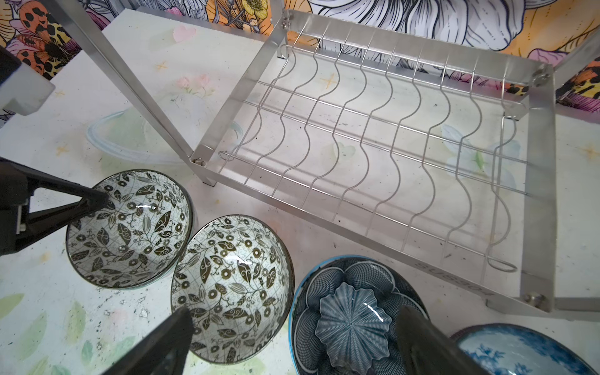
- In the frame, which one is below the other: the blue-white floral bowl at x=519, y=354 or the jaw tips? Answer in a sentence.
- The blue-white floral bowl at x=519, y=354 appears below the jaw tips in the frame.
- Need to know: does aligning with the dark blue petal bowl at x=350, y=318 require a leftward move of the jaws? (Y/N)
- N.
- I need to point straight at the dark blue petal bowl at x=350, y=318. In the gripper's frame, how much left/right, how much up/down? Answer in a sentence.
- Go 0.060 m to the right and 0.112 m down.
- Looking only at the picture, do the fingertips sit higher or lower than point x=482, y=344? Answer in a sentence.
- In the picture, the fingertips appear higher than point x=482, y=344.
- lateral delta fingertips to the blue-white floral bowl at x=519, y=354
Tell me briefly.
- 0.189 m to the right, more or less.
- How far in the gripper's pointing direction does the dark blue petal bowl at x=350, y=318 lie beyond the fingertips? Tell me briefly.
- 0.078 m along the approach axis.
